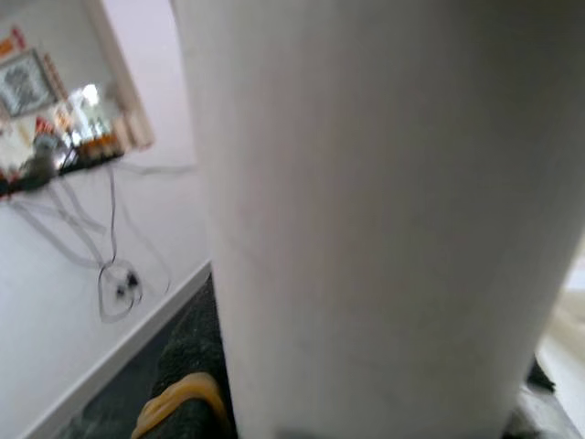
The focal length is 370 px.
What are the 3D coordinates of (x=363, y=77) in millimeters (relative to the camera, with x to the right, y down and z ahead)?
(7, -15, 40)

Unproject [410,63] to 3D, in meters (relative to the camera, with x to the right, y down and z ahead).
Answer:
(0.012, -0.016, 0.039)

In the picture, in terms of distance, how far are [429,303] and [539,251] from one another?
0.053 ft

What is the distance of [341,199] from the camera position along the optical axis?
0.150 ft

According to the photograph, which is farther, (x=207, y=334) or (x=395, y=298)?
(x=207, y=334)

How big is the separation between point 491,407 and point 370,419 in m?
0.021

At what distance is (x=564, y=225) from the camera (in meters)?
0.049

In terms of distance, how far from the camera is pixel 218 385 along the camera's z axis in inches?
2.58

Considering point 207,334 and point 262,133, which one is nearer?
point 262,133

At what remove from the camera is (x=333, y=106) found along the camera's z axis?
43mm

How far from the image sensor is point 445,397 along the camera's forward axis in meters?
0.058

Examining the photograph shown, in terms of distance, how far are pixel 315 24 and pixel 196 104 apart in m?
0.023

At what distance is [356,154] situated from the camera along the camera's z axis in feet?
0.142

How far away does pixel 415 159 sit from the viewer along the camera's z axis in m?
0.042

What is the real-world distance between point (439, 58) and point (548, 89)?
0.042ft

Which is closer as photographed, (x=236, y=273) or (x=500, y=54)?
(x=500, y=54)

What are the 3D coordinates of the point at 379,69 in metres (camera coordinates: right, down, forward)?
(0.009, -0.016, 0.039)

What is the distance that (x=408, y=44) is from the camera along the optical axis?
0.038 metres

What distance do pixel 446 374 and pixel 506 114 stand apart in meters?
0.038

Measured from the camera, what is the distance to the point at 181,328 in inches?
2.86
